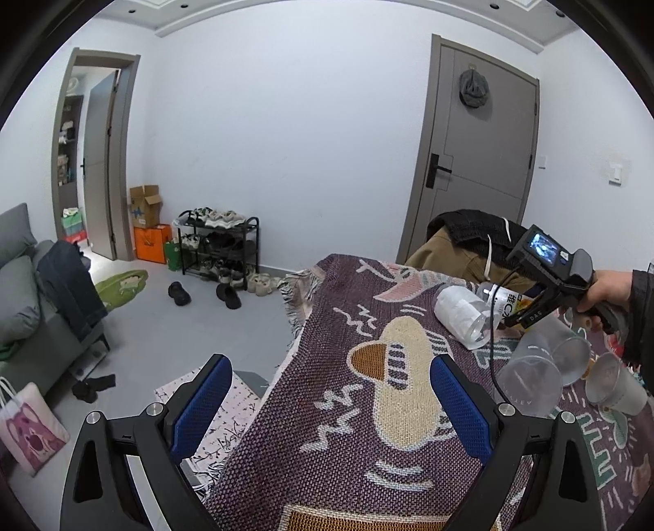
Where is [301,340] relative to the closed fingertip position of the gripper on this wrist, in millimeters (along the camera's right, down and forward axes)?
(-30, 26, 133)

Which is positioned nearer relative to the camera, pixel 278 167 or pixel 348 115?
pixel 348 115

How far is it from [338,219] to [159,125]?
71.81 inches

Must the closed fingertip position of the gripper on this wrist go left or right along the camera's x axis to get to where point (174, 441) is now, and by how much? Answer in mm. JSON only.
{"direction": "left", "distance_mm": 47}

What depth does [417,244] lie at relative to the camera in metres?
1.657

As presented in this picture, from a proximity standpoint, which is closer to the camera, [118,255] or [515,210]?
[515,210]

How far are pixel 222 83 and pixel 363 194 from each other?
1408 millimetres

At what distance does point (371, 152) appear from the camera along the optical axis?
145.6cm

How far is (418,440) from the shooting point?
19.3 centimetres

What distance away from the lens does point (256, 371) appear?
1.167m

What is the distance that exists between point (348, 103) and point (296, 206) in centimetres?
80.9

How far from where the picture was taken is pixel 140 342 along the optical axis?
1125 millimetres

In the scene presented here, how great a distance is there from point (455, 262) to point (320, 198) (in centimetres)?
121.1

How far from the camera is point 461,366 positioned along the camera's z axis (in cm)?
28.8

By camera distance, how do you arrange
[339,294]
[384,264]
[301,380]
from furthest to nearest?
[384,264], [339,294], [301,380]

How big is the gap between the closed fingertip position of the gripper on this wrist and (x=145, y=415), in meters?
0.095

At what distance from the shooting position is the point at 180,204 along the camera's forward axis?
182.0 centimetres

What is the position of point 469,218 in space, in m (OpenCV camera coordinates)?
(0.414, -0.194, 0.646)

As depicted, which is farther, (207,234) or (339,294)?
(207,234)

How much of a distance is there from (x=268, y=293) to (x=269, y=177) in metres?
0.833

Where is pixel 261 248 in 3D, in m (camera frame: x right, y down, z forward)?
(-0.521, -0.276, 1.883)

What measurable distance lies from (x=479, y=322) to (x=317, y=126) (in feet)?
5.215

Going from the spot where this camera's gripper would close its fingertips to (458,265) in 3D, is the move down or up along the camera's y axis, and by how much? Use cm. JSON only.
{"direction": "up", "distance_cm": 8.5}

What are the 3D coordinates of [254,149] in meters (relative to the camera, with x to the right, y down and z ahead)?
(-0.528, -0.954, 1.547)

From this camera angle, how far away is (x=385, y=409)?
0.226m

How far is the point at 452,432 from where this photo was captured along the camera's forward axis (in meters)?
0.200

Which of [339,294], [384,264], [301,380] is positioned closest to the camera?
[301,380]
